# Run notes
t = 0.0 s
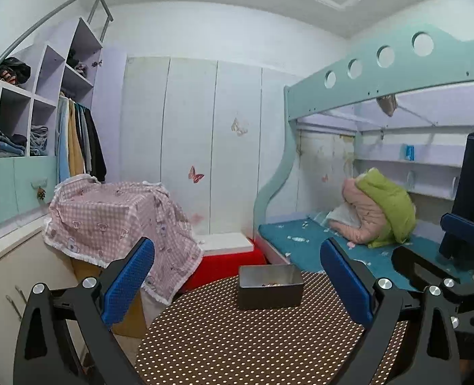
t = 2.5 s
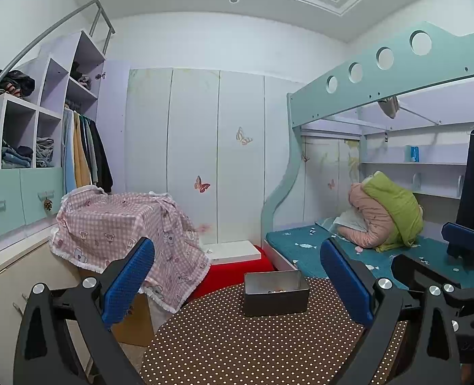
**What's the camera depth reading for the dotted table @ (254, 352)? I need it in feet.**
1.0

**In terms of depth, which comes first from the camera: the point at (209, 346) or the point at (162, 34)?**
point at (209, 346)

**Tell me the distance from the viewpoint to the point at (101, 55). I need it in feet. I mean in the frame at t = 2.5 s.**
3.6

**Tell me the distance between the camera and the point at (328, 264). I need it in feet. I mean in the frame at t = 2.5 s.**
0.3

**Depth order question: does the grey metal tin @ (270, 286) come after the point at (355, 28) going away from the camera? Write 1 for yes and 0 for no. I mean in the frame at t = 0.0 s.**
0

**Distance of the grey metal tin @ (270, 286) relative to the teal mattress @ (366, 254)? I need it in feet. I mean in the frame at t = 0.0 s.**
3.6

